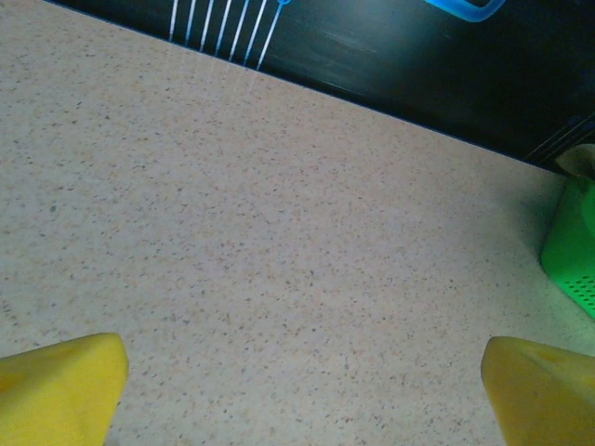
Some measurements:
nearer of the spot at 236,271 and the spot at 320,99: the spot at 236,271
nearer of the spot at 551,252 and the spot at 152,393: the spot at 152,393
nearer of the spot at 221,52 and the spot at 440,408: the spot at 440,408
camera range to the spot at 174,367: 0.242 metres
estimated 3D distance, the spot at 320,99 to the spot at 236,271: 0.278 metres
